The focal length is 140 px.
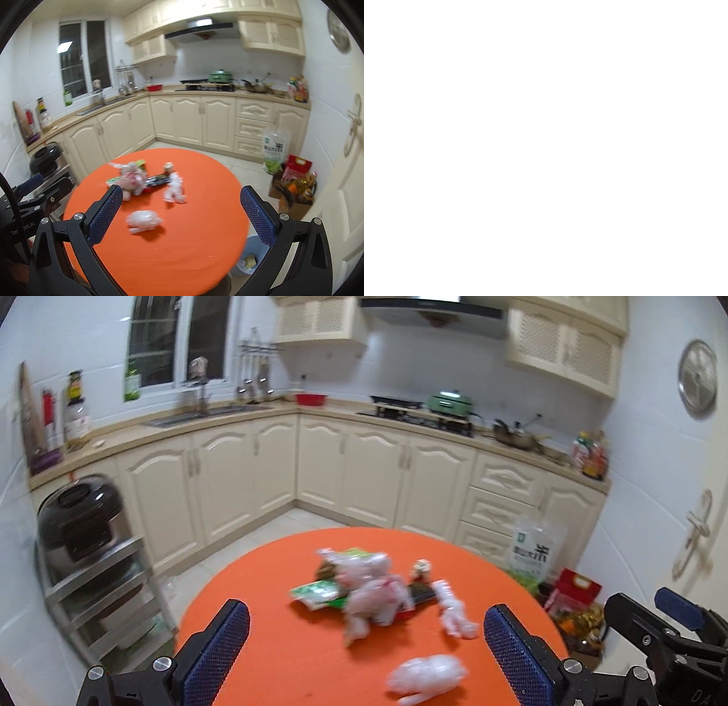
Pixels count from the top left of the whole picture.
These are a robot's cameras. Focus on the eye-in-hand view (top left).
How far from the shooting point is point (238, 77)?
1619mm

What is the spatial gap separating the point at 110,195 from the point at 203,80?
1.747 metres

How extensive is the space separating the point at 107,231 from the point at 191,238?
0.202m

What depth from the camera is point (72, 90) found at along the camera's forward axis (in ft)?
4.570

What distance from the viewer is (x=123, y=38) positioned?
1.730m

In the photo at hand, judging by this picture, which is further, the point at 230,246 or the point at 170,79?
the point at 170,79

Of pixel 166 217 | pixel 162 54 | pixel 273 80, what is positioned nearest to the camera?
pixel 166 217

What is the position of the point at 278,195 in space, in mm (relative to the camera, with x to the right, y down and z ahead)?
(875, 436, 981)

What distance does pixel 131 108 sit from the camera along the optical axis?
5.447 feet

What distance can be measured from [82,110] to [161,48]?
4.619ft

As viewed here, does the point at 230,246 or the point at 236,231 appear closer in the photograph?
the point at 230,246

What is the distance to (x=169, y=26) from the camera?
4.566 ft

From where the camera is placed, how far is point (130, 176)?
0.340 m

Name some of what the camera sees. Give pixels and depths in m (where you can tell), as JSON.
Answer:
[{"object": "light blue bin", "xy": [249, 257]}, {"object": "dark wrapper", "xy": [158, 179], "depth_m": 0.403}]

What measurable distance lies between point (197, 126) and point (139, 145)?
84.4 centimetres

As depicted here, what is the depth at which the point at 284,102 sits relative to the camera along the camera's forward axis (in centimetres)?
104.1

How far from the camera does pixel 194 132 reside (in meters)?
1.765

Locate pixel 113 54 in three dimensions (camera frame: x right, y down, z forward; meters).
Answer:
(-1.072, -1.486, 1.719)
